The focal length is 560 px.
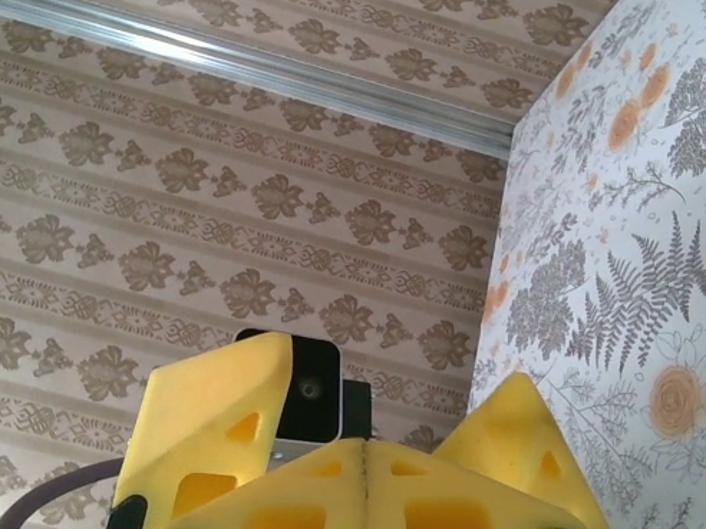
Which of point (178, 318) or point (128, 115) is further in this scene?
point (128, 115)

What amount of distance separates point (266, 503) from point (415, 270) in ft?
2.343

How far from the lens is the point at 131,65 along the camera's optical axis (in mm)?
803

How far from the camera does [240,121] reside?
804mm

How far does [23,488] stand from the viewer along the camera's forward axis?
2.134 feet

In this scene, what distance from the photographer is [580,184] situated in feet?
1.635

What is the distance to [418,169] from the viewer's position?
819 mm

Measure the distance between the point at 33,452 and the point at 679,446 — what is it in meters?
0.671

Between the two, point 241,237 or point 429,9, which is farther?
point 241,237

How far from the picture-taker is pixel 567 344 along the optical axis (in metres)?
0.446

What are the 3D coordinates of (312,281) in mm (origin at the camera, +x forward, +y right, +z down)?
(758, -55, 23)

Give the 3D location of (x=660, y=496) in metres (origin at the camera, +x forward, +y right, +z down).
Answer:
(0.298, 0.165, 0.125)

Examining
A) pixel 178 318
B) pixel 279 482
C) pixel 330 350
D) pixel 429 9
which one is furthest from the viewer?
pixel 178 318

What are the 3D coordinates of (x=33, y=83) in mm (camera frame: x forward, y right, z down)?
(775, -446, -252)

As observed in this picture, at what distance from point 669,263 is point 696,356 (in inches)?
2.64

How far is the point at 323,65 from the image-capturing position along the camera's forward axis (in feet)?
2.618

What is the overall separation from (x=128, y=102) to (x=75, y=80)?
8.1cm

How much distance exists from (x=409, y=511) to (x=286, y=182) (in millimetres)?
740

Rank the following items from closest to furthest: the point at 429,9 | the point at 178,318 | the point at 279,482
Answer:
the point at 279,482 < the point at 429,9 < the point at 178,318

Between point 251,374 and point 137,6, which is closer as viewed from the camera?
point 251,374

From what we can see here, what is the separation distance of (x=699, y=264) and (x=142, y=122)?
0.709 meters

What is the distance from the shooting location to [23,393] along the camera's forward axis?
2.213ft

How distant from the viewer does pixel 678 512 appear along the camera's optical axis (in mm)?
283
